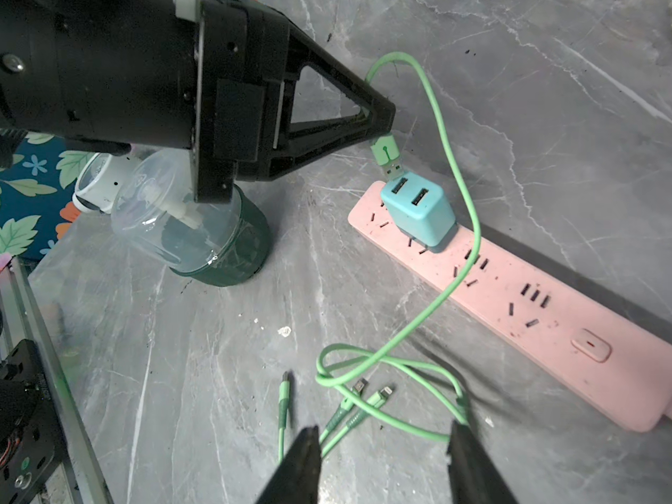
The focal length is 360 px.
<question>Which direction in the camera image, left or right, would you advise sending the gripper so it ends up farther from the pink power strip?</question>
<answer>left</answer>
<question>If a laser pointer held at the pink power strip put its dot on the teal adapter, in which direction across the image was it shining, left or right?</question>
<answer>left</answer>
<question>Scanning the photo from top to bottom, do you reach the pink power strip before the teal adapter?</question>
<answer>no</answer>
